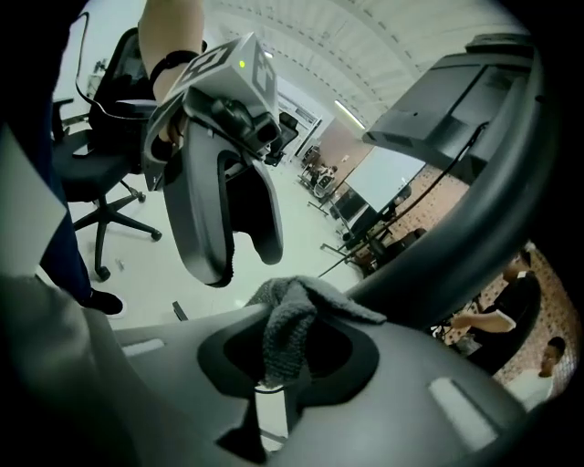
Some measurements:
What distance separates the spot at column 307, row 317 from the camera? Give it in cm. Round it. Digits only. 8
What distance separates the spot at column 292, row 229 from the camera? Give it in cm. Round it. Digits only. 189
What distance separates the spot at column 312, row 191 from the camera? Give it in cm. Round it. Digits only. 364
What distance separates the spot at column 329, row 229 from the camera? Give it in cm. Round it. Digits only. 258
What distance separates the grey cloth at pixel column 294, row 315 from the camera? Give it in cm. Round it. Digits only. 8
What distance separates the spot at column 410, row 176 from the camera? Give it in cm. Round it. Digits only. 133
